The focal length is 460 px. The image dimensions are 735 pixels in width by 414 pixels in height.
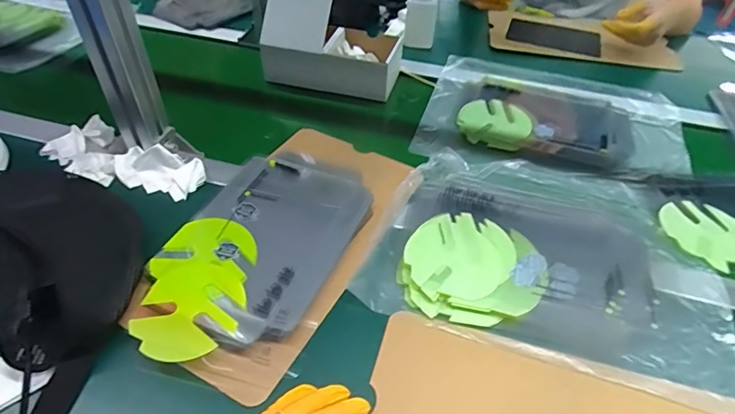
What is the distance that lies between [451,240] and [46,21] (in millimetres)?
825

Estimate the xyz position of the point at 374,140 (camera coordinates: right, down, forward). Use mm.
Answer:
(12, -116, 800)

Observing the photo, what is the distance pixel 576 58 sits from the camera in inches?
32.80

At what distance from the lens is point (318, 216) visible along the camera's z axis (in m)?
0.50

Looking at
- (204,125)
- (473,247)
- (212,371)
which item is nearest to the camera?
(212,371)

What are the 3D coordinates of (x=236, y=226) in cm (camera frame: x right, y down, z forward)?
(-13.7, 2.0, 48.1)

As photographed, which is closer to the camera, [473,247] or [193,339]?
[193,339]

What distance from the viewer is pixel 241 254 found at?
1.516 feet

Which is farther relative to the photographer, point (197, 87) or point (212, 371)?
point (197, 87)

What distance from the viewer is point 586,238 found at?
498 millimetres

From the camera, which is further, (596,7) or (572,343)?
(596,7)

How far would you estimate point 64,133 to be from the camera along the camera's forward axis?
62.3cm

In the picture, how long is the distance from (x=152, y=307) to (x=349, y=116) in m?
0.47

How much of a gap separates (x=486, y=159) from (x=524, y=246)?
168 millimetres

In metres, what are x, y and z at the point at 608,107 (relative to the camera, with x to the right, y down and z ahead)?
(0.368, -0.152, 0.703)

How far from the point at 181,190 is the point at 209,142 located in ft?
0.96

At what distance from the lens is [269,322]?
1.324 feet

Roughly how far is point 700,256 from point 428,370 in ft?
1.12

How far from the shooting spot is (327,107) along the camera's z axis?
775 millimetres

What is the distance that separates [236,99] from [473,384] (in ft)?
2.00

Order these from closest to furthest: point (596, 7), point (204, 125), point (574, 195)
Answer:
point (574, 195) < point (204, 125) < point (596, 7)

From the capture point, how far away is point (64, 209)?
0.48 metres

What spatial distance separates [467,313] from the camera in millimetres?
434
